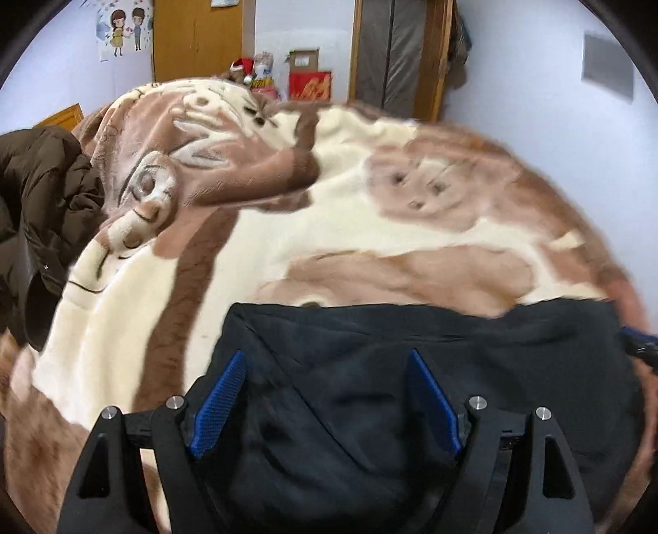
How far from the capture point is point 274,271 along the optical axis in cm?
30.9

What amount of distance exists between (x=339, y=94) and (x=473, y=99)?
1.304 meters

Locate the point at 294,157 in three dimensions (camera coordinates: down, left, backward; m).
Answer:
(-0.243, 0.060, -0.447)

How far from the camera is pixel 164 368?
21.5 centimetres

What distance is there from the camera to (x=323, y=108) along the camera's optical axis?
0.696m

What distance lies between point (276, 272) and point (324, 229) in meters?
0.103

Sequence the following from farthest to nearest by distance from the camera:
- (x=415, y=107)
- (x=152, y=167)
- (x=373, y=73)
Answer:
1. (x=415, y=107)
2. (x=373, y=73)
3. (x=152, y=167)

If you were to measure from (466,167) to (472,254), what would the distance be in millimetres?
368

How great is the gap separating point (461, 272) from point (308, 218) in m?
0.235

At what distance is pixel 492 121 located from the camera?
1361 mm

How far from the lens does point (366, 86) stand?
214.2 centimetres

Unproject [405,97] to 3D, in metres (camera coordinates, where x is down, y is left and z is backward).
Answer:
(-2.153, -0.935, -2.270)

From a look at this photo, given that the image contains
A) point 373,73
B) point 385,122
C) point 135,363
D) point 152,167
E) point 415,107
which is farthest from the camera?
point 415,107

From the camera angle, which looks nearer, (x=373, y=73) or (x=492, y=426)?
(x=492, y=426)

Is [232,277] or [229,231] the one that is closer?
[232,277]

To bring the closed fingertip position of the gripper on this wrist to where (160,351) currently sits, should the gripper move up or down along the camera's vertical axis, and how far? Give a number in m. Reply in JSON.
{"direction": "down", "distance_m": 0.041}

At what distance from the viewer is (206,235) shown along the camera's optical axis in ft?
1.140

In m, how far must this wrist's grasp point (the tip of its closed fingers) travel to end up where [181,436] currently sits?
0.087

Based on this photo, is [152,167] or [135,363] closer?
[135,363]

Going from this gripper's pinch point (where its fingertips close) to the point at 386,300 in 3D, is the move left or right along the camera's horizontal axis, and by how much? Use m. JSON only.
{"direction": "right", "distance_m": 0.071}

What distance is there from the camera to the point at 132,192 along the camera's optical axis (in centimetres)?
36.6

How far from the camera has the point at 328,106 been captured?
0.698 m

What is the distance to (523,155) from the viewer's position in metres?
1.149

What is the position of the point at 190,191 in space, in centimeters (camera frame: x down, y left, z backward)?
(-17.0, 25.2, -40.3)

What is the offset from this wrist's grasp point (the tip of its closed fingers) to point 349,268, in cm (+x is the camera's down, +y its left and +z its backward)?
(-5.2, -3.0, -18.8)

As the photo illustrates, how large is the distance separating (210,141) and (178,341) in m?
0.366

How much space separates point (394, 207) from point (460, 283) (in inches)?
7.76
